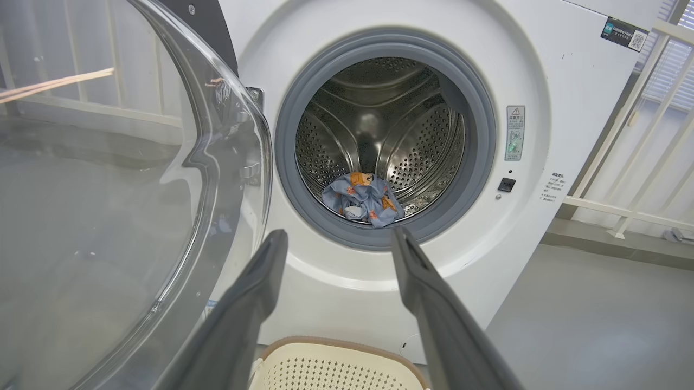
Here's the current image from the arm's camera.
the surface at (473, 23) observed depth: 31 cm
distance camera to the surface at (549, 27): 30 cm
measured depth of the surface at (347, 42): 32 cm
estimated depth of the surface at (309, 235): 44 cm
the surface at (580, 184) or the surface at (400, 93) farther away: The surface at (580, 184)
